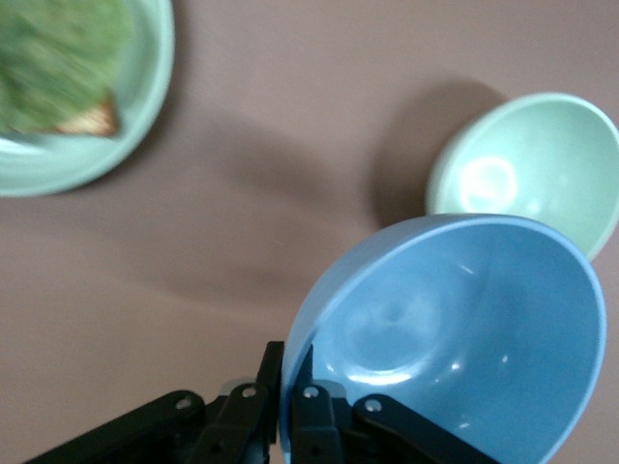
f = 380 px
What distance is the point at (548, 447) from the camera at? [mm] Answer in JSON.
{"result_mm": 156}

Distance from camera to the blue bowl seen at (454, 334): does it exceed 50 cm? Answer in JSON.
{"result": false}

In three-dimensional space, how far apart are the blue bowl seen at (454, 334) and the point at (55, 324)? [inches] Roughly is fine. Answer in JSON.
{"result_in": 11}

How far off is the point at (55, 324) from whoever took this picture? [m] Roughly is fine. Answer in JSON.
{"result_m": 0.28}

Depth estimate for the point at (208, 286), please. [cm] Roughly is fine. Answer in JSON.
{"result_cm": 29}

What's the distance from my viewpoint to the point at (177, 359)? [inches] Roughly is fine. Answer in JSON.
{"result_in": 12}

